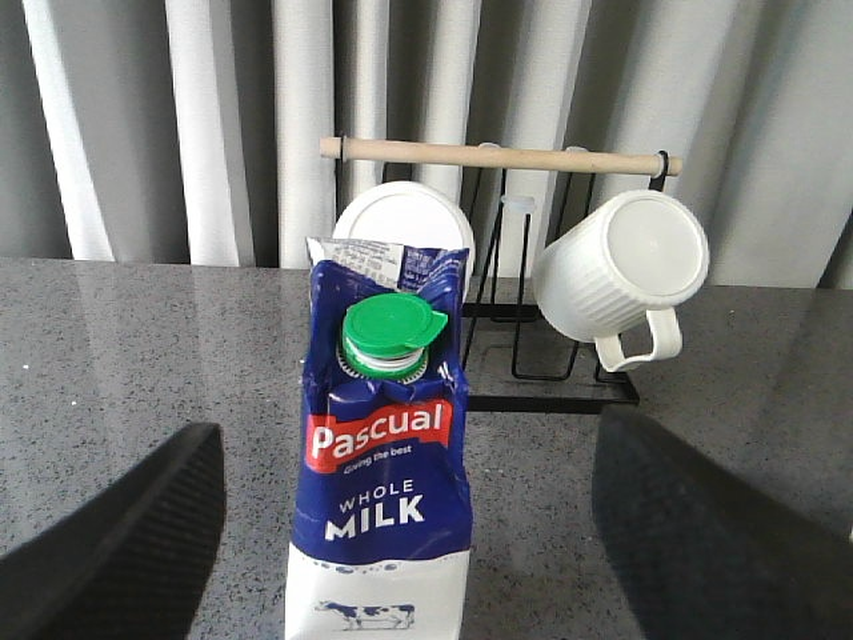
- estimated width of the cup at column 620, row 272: 11.2 centimetres
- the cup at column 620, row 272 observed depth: 38.5 centimetres
